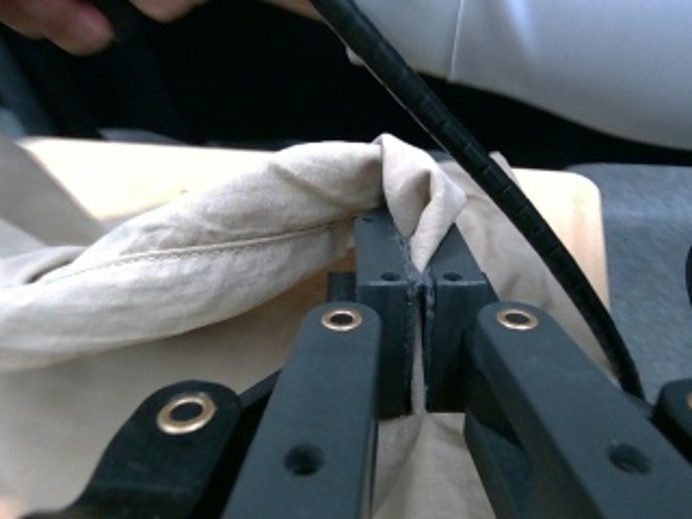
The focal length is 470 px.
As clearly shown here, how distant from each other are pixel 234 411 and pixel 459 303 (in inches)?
1.77

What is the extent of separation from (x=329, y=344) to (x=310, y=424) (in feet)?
0.057

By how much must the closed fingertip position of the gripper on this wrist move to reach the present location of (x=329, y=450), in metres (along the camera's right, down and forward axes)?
(-0.017, 0.019, -0.059)

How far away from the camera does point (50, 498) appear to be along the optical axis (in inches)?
10.29

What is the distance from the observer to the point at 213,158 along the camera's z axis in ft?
1.526

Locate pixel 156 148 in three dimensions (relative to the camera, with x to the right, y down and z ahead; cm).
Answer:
(-19.6, -11.6, 49.8)

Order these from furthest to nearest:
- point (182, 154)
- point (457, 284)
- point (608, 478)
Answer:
point (182, 154) → point (457, 284) → point (608, 478)

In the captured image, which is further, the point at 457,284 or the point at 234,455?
the point at 457,284

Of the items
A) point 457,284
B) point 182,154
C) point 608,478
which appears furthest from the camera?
point 182,154

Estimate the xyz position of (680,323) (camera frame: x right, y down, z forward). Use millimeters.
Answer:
(729, 139, 982)

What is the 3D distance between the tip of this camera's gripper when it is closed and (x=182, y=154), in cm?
42.5

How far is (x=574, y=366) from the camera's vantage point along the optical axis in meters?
0.064

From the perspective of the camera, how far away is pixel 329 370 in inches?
2.60

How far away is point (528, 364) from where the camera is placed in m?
0.065

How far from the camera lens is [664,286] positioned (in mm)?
1048

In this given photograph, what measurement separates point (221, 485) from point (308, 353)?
0.022 meters

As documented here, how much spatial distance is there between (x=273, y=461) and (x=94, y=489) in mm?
19

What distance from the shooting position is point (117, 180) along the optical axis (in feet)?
1.518

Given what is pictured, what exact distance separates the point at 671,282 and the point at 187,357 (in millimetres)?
1143

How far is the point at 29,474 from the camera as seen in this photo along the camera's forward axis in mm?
270

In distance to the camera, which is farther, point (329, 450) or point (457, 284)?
point (457, 284)

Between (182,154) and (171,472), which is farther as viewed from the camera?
(182,154)

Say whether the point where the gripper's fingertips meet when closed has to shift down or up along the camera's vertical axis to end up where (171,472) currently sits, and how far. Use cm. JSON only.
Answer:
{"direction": "down", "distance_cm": 2.2}

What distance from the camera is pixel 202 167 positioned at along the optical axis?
458 mm

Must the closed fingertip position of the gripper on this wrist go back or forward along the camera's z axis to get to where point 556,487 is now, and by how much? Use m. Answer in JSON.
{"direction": "back", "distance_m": 0.059}

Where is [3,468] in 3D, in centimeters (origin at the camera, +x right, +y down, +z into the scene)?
(-19.3, 11.8, 27.2)
